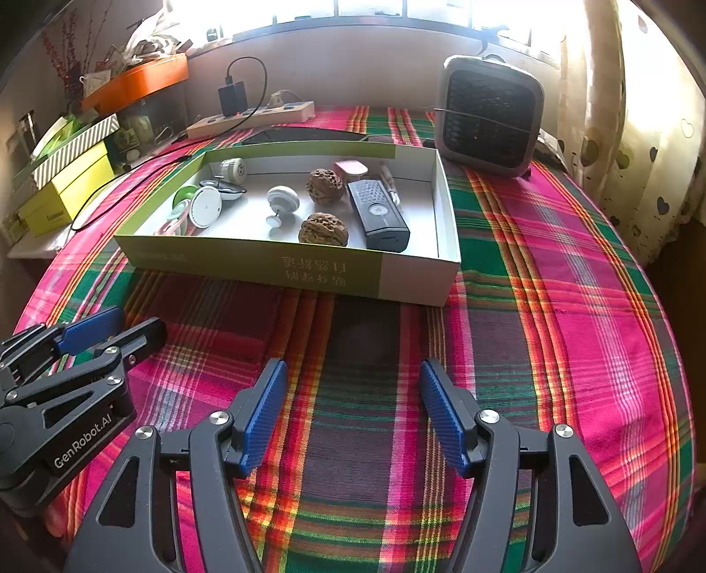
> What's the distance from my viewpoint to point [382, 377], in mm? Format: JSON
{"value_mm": 126}
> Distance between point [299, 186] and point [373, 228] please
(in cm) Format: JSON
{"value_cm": 11.3}
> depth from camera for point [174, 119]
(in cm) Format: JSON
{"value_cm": 45.4}
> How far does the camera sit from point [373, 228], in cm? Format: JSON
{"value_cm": 15.7}
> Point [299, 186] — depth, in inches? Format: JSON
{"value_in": 9.1}
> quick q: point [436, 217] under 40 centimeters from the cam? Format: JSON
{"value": true}
